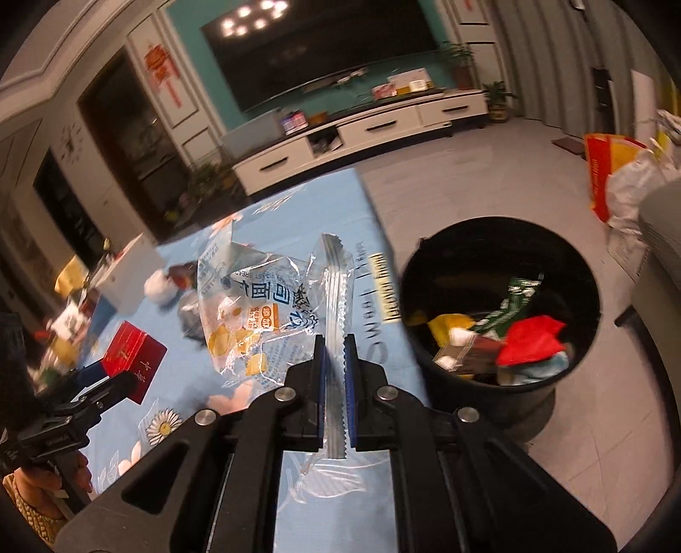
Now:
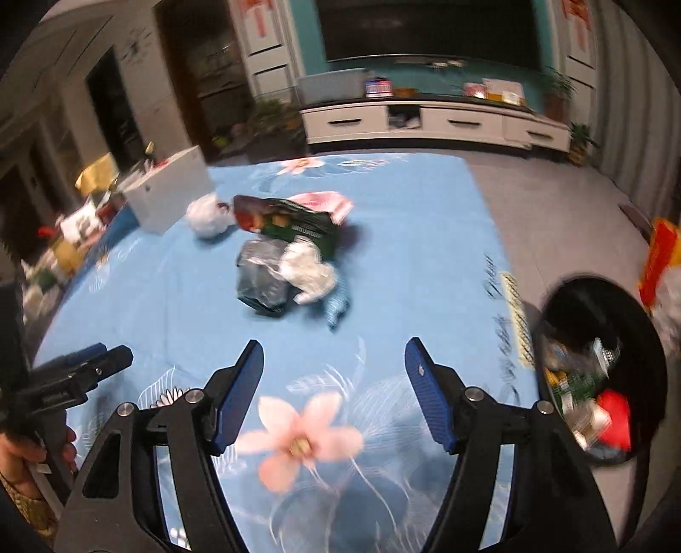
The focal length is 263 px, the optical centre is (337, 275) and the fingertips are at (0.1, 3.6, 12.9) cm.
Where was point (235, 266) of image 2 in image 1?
[177, 316]
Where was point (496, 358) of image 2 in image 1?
[363, 325]
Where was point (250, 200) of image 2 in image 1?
[177, 268]
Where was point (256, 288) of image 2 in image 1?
[193, 326]
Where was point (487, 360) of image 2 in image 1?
[355, 327]
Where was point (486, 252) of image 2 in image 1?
[360, 242]
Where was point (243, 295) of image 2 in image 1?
[187, 334]
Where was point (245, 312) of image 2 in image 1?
[194, 346]
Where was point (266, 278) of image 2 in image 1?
[195, 317]
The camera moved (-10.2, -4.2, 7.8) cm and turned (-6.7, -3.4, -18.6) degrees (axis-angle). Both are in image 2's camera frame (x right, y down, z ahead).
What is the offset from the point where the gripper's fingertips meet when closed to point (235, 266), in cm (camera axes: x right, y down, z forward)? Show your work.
Match in image 1: (177, 316)
Lens distortion: too large to triangulate
Estimated depth: about 32.4 cm
Right of the camera: about -13.4 cm
Down from the camera: about -1.2 cm
Offset = (right, down, depth) - fingertips = (-13.4, -1.2, 32.4) - (0.1, 3.6, 12.9) = (-13.5, -4.8, 19.5) cm
Would closing now pinch that exact spot? no
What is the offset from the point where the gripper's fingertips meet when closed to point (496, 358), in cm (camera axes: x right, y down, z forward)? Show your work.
Match in image 1: (363, 325)
Lens distortion: too large to triangulate
Estimated depth: about 18.1 cm
Right of the camera: about 13.3 cm
Down from the camera: about 6.9 cm
Offset = (right, down, depth) - fingertips = (13.3, 6.9, 18.1) - (0.1, 3.6, 12.9) = (13.2, 3.3, 5.2) cm
Would closing now pinch that exact spot? no
